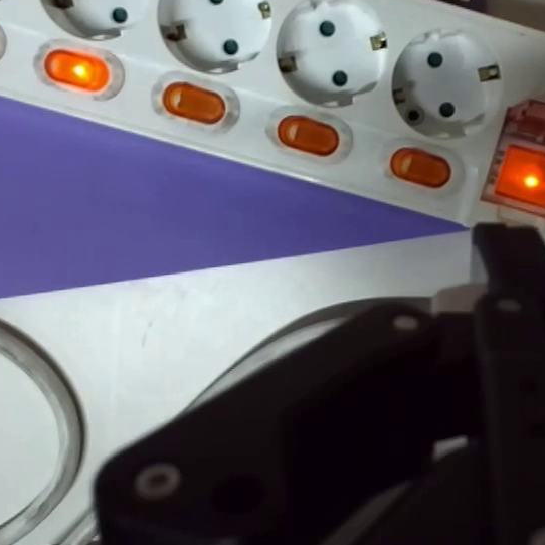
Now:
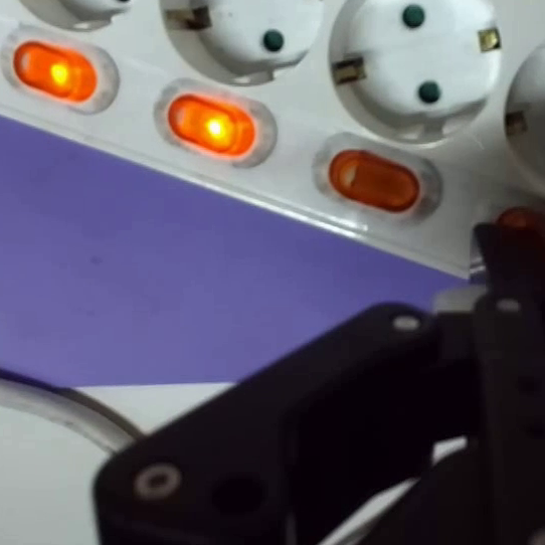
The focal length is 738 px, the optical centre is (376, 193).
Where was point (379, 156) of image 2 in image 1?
[196, 85]
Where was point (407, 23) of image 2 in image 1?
[212, 1]
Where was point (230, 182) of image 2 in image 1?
[91, 111]
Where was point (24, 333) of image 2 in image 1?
out of view
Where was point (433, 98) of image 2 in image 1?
[234, 50]
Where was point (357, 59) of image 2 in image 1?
[180, 25]
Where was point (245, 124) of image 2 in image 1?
[101, 68]
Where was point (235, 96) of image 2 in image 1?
[94, 48]
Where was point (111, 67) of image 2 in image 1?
[0, 32]
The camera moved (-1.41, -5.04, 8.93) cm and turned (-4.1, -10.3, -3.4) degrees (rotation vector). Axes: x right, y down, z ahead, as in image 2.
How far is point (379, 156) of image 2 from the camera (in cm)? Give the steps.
Same point in image 1: (196, 85)
Lens distortion: small
Corrected for the turn = (196, 85) rotated by (4.1, 10.3, 3.4) degrees = (339, 27)
Disparity in y = 27 - 156 = -129 px
Pixels from centre = 27 - 193 = -166 px
Depth = (focal length * move down - pixels from centre * move ahead) / disparity = (738 * (-5.04) - (-166) * 8.93) / (-129) = (-3719.52 - (-1482.38)) / (-129) = -2237.14 / (-129) = 17.3 cm
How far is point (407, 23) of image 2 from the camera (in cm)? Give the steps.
Same point in image 1: (212, 1)
Lens distortion: small
Corrected for the turn = (212, 1) rotated by (4.1, 10.3, 3.4) degrees = (358, -57)
Disparity in y = -57 - 23 = -80 px
Pixels from centre = -57 - 193 = -250 px
Depth = (focal length * move down - pixels from centre * move ahead) / disparity = (738 * (-5.04) - (-250) * 8.93) / (-80) = (-3719.52 - (-2232.5)) / (-80) = -1487.02 / (-80) = 18.6 cm
